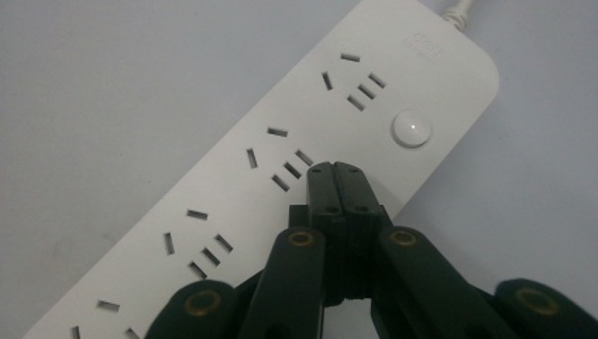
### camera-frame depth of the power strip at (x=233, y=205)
4 inches

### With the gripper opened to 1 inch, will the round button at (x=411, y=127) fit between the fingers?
yes

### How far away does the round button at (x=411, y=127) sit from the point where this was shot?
5 inches

